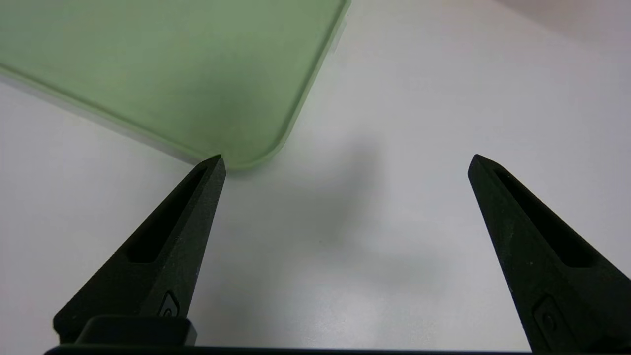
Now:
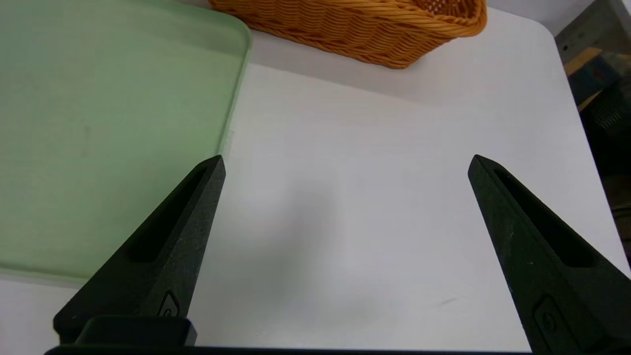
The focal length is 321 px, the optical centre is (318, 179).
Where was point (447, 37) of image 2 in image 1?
out of view
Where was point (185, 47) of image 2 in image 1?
out of view
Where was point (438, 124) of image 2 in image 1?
[581, 72]
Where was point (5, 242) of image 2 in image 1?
[100, 89]
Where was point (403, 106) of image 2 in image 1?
[544, 39]
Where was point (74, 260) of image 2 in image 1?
[160, 124]
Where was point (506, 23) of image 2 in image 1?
out of view
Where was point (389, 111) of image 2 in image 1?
[526, 41]
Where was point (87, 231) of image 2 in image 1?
[176, 97]
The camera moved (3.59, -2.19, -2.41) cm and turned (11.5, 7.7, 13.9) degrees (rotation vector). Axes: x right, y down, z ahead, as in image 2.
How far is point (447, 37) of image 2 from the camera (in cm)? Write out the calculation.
In image 1: out of view, so can't triangulate
Depth ≈ 28.4 cm
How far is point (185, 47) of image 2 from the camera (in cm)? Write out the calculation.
In image 1: out of view, so can't triangulate
Depth ≈ 30.5 cm
